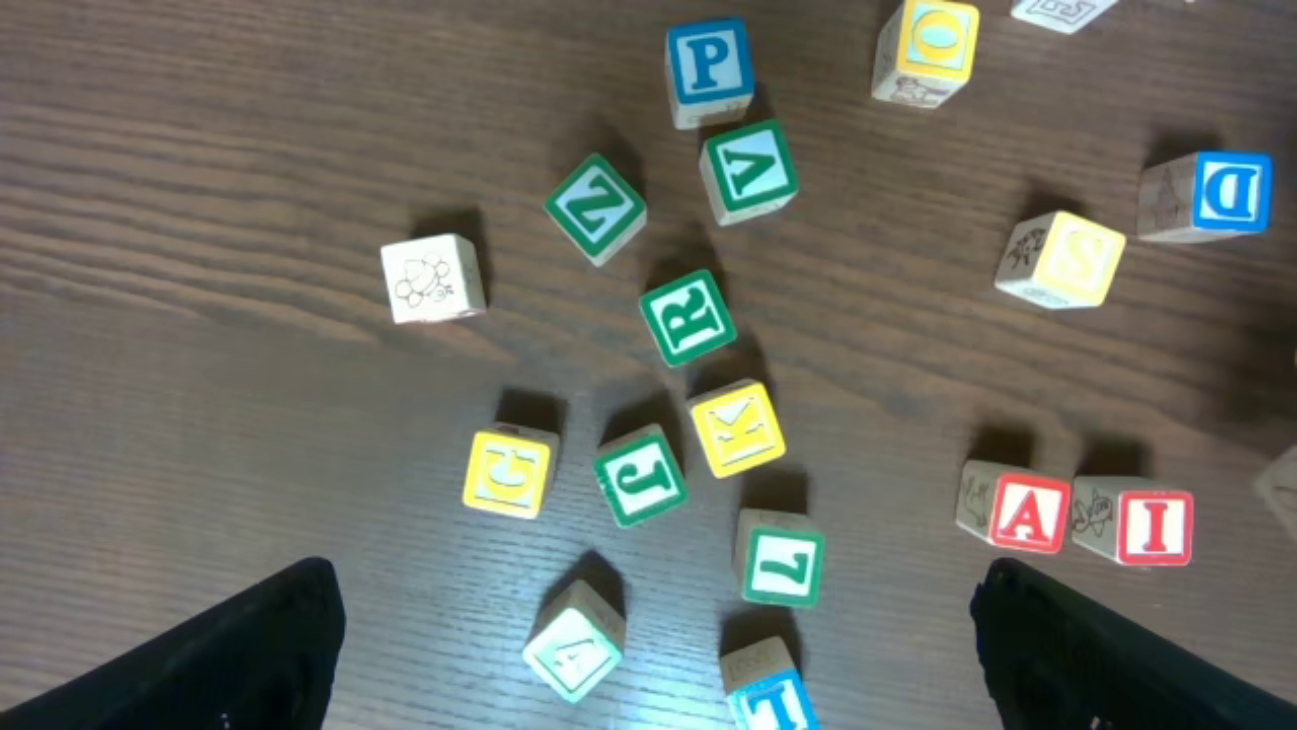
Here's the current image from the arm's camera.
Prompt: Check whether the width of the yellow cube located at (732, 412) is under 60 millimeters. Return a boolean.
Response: true

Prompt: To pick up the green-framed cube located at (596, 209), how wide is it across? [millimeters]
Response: 33 millimeters

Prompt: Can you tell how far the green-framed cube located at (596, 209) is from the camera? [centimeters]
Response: 25.2 centimeters

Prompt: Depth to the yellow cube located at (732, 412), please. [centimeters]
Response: 25.6 centimeters

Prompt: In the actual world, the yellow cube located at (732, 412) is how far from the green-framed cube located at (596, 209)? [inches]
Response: 3.7 inches

